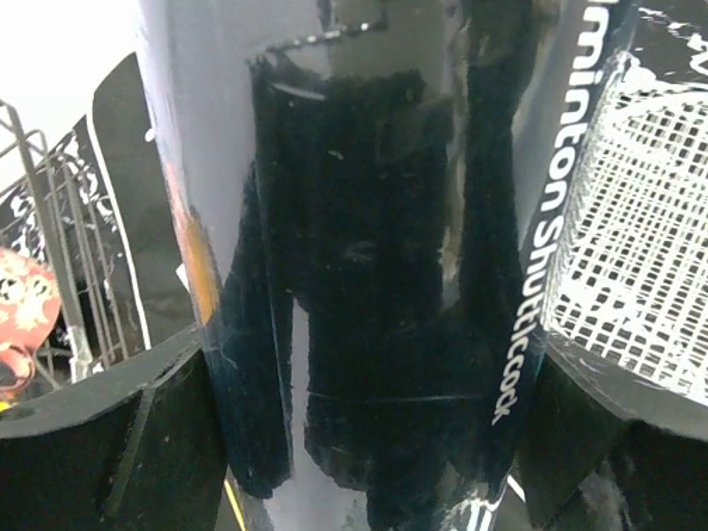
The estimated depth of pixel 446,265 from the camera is 3.1 inches.
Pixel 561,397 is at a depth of 4.0 inches.
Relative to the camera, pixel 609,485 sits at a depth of 3.2 inches.
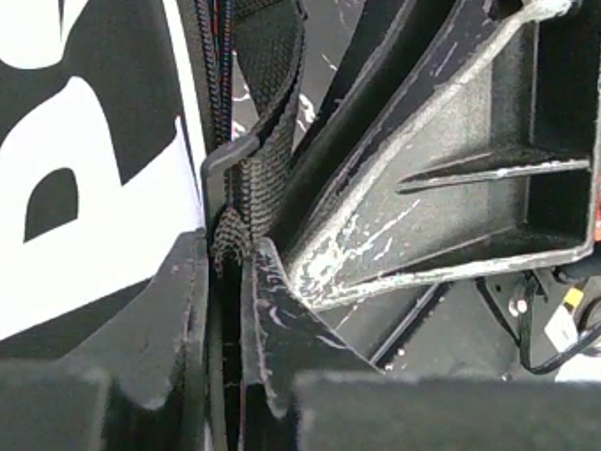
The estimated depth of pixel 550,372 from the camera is 22.1 inches.
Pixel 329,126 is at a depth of 6.5 inches.
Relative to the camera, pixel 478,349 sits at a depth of 20.5 inches.
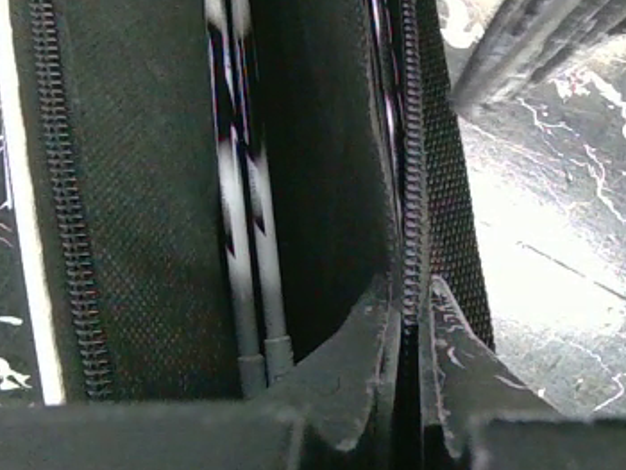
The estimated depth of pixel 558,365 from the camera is 12.8 inches.
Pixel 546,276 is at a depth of 12.7 inches.
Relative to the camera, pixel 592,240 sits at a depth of 12.8 inches.
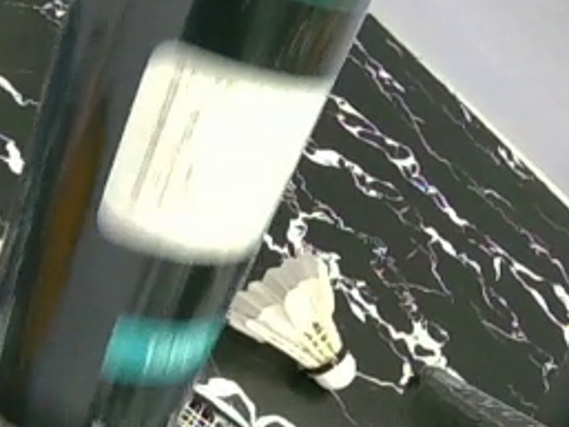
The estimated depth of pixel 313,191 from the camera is 24.9 inches.
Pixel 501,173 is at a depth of 29.9 inches.
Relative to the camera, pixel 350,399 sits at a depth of 21.7 inches.
